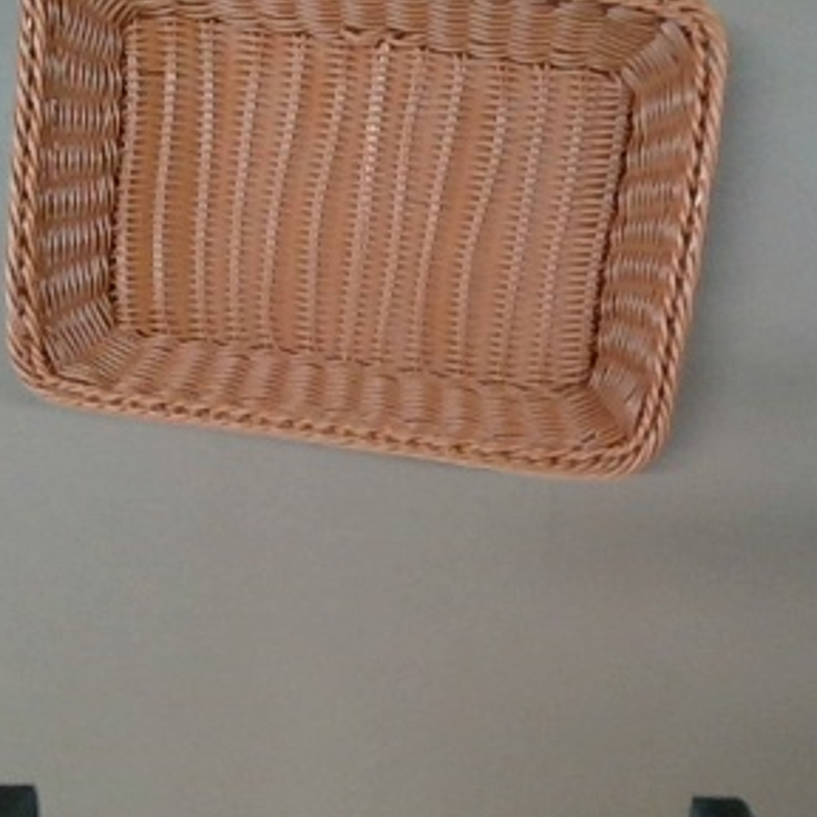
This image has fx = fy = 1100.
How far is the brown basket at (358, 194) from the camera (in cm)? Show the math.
Physical size ≈ 34.3 cm
Edge pixels: (16, 146), (698, 242)
Size in the image = √((698 − 16)² + (242 − 146)²) = 689 px
Depth = focal length × physical size ÷ size in the image = 1100 × 34.3 ÷ 689 = 54.8 cm
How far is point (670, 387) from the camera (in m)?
0.559
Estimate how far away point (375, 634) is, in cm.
65.7
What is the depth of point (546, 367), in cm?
61.8
